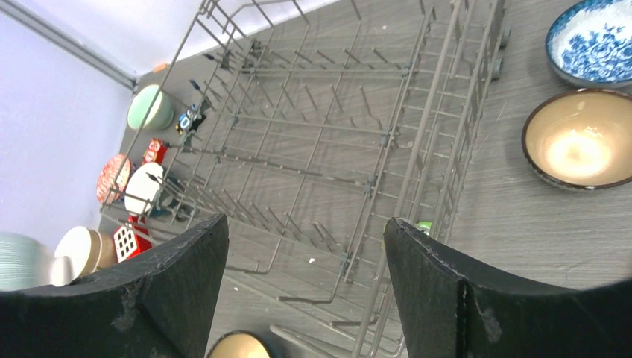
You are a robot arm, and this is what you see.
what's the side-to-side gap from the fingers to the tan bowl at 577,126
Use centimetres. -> 30.4 centimetres right.
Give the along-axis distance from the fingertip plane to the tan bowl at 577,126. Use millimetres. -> 197 millimetres.
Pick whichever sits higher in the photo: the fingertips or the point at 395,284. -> The fingertips.
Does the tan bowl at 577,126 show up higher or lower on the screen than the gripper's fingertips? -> Higher.
